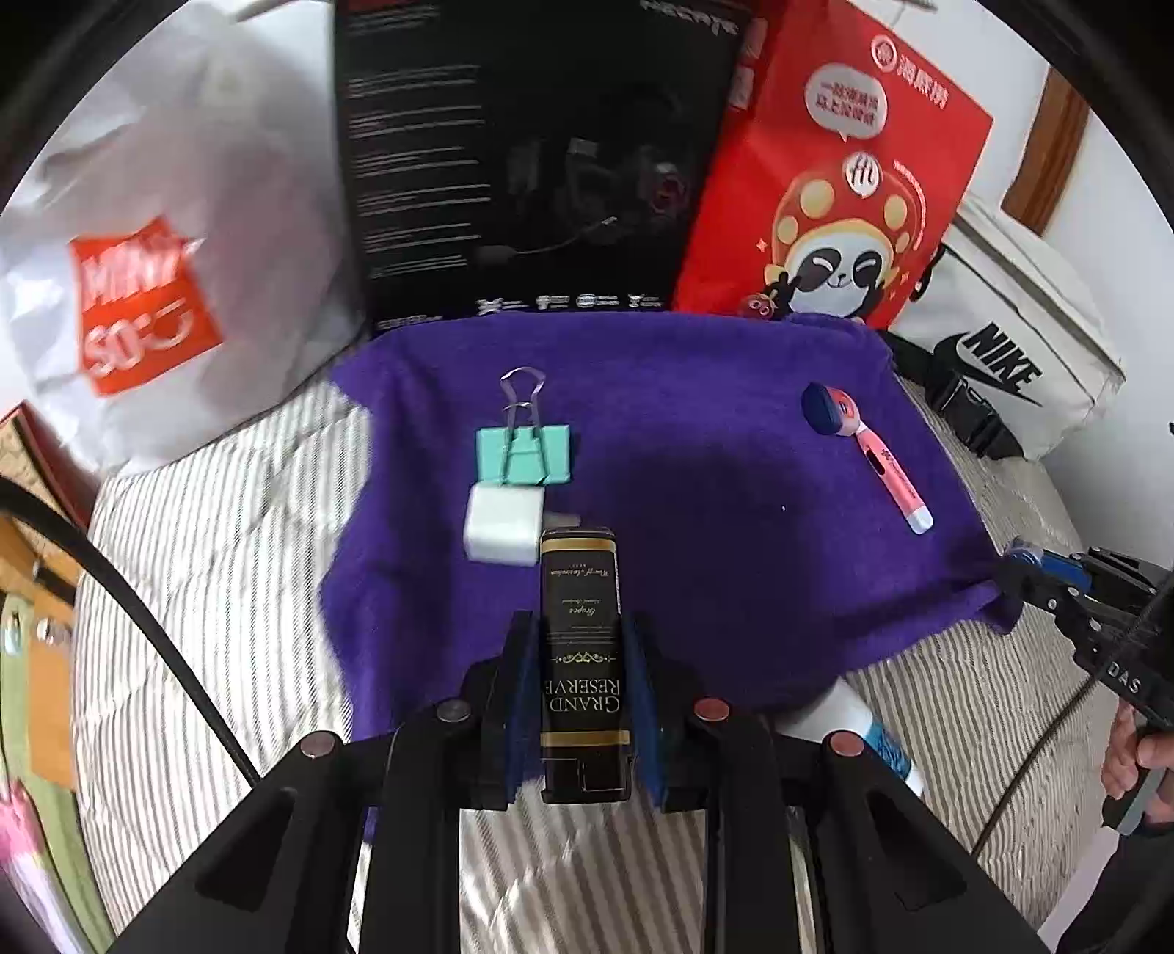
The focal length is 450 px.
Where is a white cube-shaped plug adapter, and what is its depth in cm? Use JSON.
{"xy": [503, 518], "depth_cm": 17.2}
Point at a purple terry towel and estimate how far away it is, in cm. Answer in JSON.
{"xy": [776, 568], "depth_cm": 20.4}
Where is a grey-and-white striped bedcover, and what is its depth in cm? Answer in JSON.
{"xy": [226, 538], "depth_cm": 18.3}
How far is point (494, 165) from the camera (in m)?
0.181
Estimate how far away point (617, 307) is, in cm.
28.4
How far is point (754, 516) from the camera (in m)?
0.218
